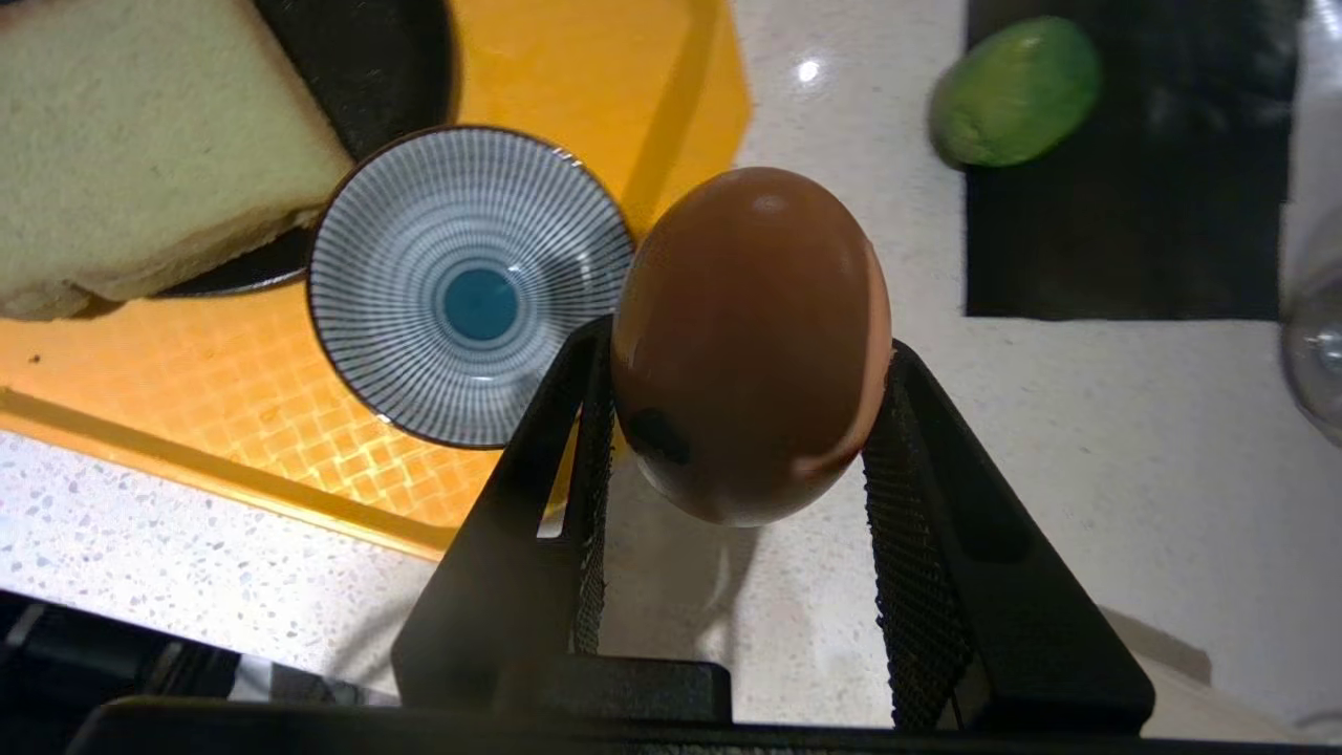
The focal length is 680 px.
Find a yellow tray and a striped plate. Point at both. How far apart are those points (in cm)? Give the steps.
Yellow tray: at (184, 386), depth ~ 25.9 cm
Striped plate: at (473, 247), depth ~ 26.6 cm
Offset across the image ~ 12.3 cm
Depth offset = 26.6 - 25.9 = 0.7 cm
Distance = sqrt(offset across the image**2 + depth offset**2) = sqrt(12.3**2 + 0.7**2) = 12.3 cm
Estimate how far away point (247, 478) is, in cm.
26.2
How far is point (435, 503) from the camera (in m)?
0.28
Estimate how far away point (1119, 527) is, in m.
0.39
